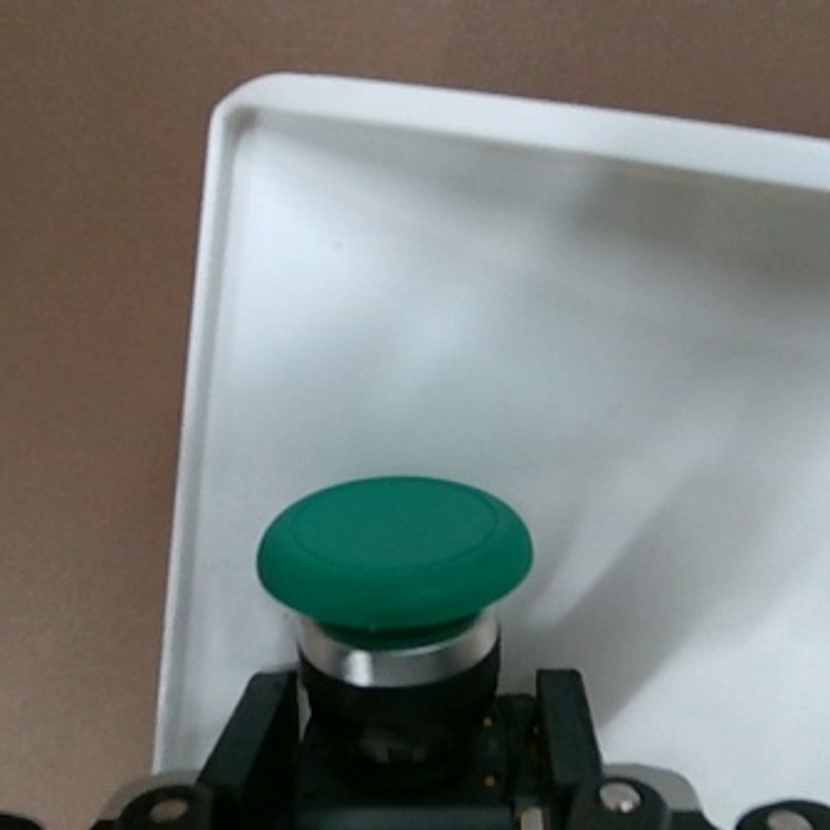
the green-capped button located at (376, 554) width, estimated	1.5 inches
